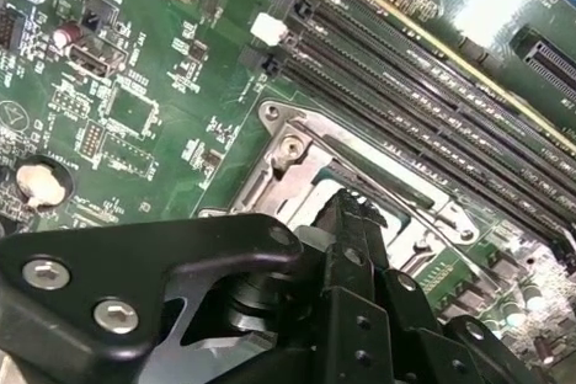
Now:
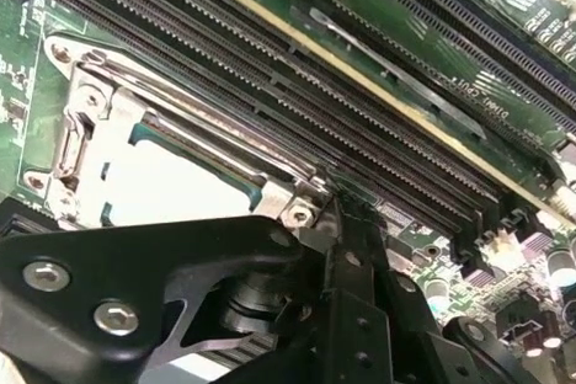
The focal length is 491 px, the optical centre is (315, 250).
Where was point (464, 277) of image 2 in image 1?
[569, 275]
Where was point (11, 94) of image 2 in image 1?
[212, 146]
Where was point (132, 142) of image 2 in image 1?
[314, 182]
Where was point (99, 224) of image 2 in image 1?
hidden
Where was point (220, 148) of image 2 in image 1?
[383, 184]
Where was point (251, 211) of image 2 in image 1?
[399, 232]
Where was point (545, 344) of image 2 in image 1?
out of view
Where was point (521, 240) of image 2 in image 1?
out of view
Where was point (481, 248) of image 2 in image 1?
out of view
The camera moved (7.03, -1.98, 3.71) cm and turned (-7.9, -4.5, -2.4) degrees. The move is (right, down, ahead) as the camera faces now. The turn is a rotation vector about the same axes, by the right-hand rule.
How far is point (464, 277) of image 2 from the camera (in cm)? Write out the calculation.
In image 1: (569, 275)
Lens distortion: small
Corrected for the turn = (569, 275) rotated by (7.9, 4.5, 2.4) degrees = (620, 219)
Parallax in x = 620 - 464 = 156 px
Pixels from centre = 620 - 315 = 305 px
Depth = (focal length · move right - pixels from centre · move ahead) / parallax = (491 · 7.03 - 305 · 3.71) / 156 = (3451.73 - 1131.55) / 156 = 2320.18 / 156 = 14.9 cm
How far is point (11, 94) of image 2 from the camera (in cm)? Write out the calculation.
In image 1: (212, 146)
Lens distortion: small
Corrected for the turn = (212, 146) rotated by (7.9, 4.5, 2.4) degrees = (254, 71)
Parallax in x = 254 - 11 = 243 px
Pixels from centre = 254 - 315 = -61 px
Depth = (focal length · move right - pixels from centre · move ahead) / parallax = (491 · 7.03 - (-61) · 3.71) / 243 = (3451.73 - (-226.31)) / 243 = 3678.04 / 243 = 15.1 cm
